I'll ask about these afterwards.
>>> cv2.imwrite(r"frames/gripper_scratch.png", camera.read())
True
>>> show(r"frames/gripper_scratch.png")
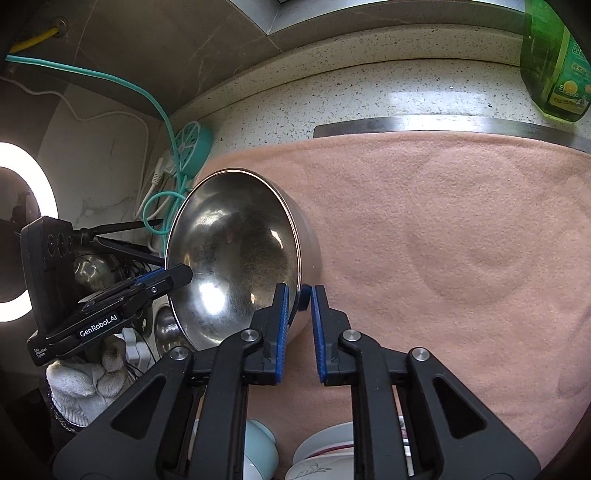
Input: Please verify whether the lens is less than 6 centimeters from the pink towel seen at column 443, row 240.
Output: no
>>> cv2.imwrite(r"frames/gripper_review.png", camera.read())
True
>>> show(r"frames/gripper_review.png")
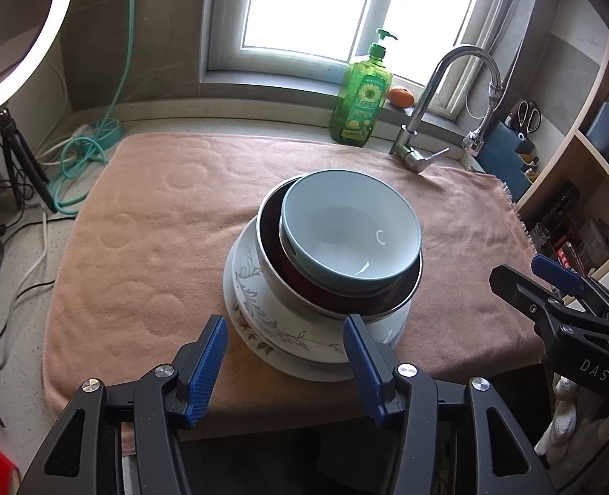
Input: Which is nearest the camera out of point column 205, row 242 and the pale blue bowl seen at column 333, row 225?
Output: the pale blue bowl seen at column 333, row 225
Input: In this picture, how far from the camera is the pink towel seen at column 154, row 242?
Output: approx. 27.4 centimeters
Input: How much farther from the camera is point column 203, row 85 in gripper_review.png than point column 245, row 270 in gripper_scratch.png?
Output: 28.1 centimeters
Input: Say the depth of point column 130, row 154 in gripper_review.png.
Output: approx. 34.5 centimeters
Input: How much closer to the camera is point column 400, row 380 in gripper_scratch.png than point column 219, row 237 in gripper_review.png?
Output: 23.5 centimeters
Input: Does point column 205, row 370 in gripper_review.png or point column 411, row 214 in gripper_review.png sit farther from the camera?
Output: point column 411, row 214 in gripper_review.png
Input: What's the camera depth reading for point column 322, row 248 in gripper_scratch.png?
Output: approx. 18.6 centimeters
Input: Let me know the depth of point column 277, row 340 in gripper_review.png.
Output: approx. 20.0 centimeters
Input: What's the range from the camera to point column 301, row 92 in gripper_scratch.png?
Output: approx. 27.1 centimeters
